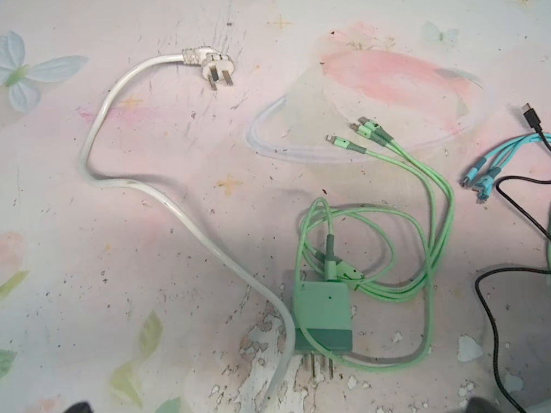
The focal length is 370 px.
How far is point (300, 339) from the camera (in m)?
0.261
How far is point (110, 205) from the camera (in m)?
0.324
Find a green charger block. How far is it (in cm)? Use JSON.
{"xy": [320, 298], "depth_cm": 26.9}
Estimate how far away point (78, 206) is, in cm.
32.2
